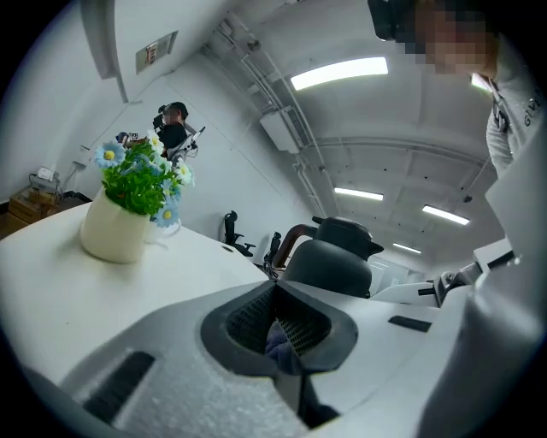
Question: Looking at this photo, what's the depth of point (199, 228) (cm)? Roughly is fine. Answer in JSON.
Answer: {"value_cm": 234}

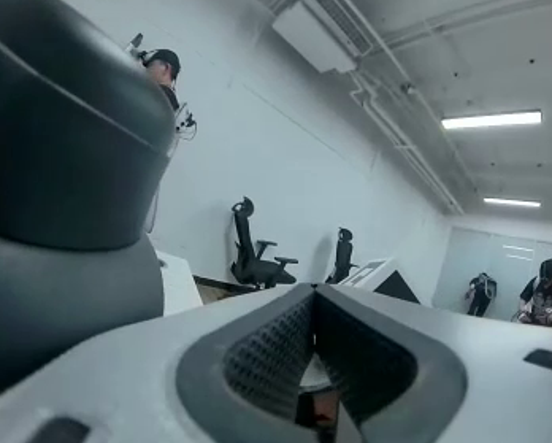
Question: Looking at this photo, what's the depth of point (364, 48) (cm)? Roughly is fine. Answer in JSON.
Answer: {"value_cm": 213}

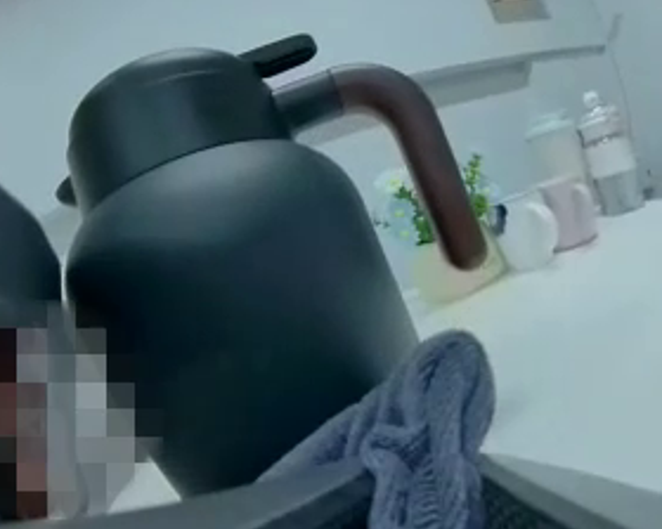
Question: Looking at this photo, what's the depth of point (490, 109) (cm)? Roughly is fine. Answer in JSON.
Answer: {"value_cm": 175}

